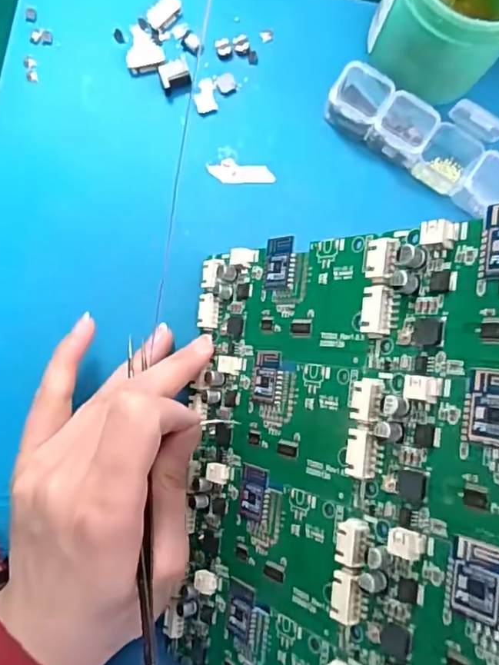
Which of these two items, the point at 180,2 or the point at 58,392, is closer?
the point at 58,392

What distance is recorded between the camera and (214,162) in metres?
0.272

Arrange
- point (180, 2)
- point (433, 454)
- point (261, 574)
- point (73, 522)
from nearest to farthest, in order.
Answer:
1. point (433, 454)
2. point (73, 522)
3. point (261, 574)
4. point (180, 2)

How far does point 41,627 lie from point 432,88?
290mm

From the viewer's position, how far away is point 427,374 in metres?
0.171

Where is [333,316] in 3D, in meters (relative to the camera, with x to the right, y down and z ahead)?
(0.031, -0.006, 0.204)

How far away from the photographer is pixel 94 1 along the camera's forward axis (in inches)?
10.77

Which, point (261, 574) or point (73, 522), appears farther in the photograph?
point (261, 574)

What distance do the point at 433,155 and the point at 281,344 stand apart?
0.132 m

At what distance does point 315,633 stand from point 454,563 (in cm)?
6.5

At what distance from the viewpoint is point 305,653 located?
19.4 centimetres

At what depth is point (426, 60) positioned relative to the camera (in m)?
0.245

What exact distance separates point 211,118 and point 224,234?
57 millimetres

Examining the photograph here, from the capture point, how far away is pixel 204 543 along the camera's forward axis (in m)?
0.243

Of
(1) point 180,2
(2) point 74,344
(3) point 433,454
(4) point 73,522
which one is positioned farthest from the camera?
(1) point 180,2

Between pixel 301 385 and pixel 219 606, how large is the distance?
10.5cm

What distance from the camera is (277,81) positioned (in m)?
0.277

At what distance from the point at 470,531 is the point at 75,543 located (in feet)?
0.440

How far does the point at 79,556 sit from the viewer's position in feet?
0.650

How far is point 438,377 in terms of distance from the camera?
16.8cm

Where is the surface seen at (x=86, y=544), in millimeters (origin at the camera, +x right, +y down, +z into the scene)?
(-59, 77, 195)

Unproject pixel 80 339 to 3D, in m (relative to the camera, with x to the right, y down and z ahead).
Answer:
(-0.075, 0.003, 0.241)
